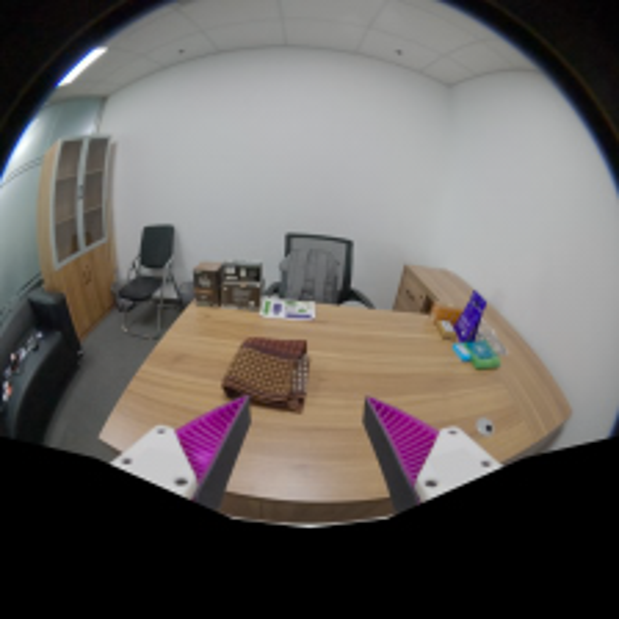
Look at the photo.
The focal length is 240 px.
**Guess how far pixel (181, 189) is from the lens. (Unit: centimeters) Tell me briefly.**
Roughly 164 cm from the viewpoint.

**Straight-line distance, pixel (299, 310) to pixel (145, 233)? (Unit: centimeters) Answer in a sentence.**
I get 180 cm.

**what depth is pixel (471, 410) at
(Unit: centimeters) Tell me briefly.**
Close to 51 cm.

